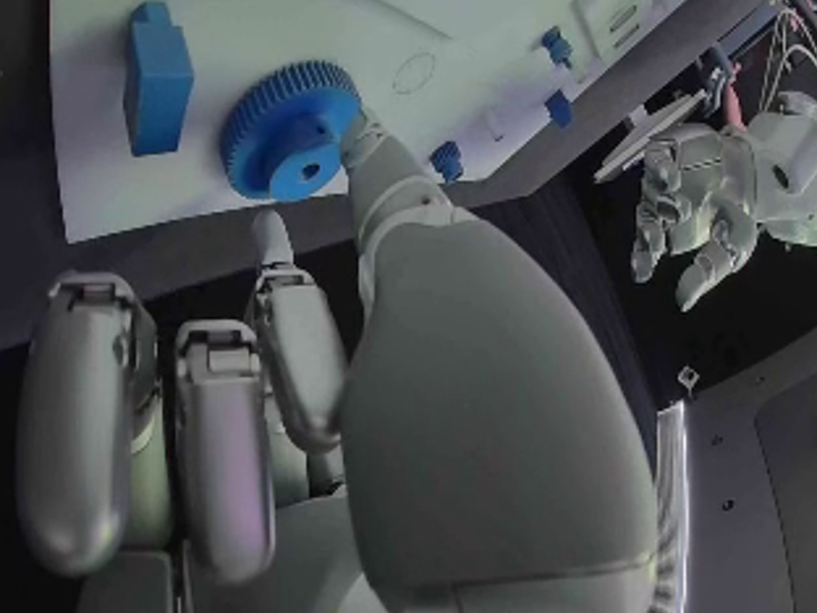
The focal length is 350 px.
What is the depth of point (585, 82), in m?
0.274
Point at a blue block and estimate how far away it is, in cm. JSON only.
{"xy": [161, 72], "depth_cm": 6.4}
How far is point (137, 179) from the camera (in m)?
0.118
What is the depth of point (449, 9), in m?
0.111
